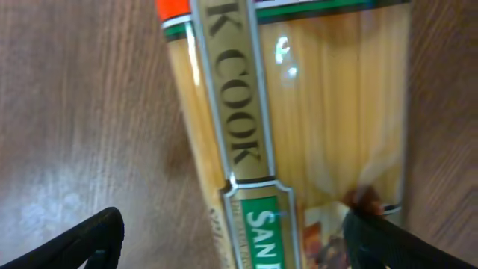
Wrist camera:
- What translation of the gripper, in its own frame, lands the fingertips on the container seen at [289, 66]?
Options: right by 16 mm; up by 59 mm; forward by 1 mm | right by 16 mm; down by 59 mm; forward by 1 mm
- right by 16 mm; up by 59 mm; forward by 1 mm
